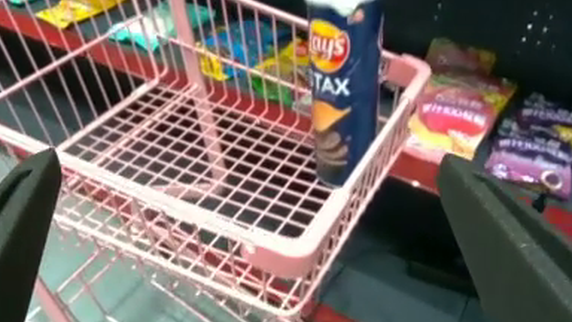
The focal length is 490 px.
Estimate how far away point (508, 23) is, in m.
0.810
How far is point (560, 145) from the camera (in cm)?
71.2
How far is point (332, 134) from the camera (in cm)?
48.8
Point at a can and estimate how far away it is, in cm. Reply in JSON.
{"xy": [344, 78], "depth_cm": 44.5}
